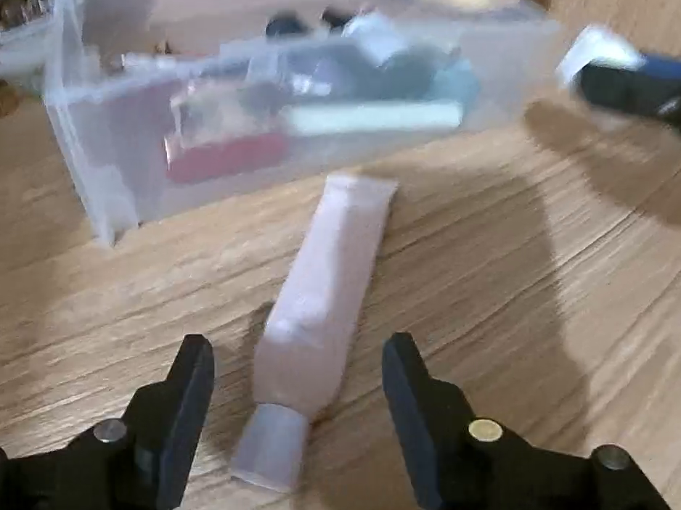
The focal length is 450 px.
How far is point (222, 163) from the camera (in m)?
0.186
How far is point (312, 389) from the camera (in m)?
0.141
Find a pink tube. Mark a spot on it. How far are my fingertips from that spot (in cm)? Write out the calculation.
Where the fingertips would meet: at (299, 349), depth ≈ 13.1 cm
Pink tube: at (328, 298), depth ≈ 16.5 cm
Ahead = object depth − fingertip depth = 16.5 − 13.1 = 3.4 cm
Right of the fingertips ≈ 1.1 cm
Down from the fingertips ≈ -1.0 cm
Distance = √(ahead² + right² + down²) = √(3.4² + 1.1² + (-1.0)²) = 3.7 cm
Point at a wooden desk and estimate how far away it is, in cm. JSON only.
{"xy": [519, 287], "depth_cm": 17.9}
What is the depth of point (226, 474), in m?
0.127
